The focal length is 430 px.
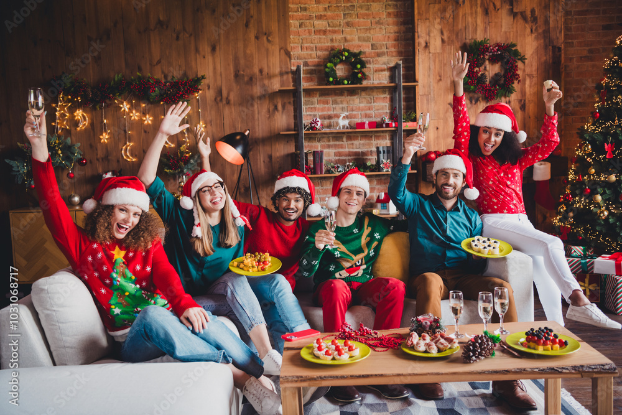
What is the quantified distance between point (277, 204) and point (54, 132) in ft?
10.4

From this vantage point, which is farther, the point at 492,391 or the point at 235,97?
the point at 235,97

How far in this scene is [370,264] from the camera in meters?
2.40

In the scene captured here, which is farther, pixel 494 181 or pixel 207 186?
pixel 494 181

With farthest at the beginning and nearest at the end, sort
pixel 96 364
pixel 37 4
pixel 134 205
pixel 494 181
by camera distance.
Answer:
pixel 37 4 > pixel 494 181 > pixel 134 205 > pixel 96 364

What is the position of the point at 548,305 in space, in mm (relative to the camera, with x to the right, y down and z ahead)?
(1300, 533, 2355)

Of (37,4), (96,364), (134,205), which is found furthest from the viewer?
(37,4)

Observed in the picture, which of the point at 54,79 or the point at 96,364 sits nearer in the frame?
the point at 96,364

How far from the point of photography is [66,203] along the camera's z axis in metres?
4.39

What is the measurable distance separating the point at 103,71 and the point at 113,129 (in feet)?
1.89

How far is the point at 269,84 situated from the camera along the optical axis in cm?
446

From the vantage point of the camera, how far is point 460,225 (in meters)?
2.47

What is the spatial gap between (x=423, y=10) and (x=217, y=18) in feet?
6.90

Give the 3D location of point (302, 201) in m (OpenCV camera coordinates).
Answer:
(-0.05, -0.03, 2.50)

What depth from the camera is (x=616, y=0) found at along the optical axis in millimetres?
4340

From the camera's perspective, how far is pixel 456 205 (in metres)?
2.50

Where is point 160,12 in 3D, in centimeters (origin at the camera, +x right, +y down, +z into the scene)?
(-153, -198, 438)

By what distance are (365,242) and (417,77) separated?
104 inches

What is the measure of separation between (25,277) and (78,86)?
1.94 meters

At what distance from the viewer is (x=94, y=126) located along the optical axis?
4457 millimetres

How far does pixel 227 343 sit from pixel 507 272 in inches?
57.7

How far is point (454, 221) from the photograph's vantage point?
8.08 feet

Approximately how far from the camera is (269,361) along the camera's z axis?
1852 mm
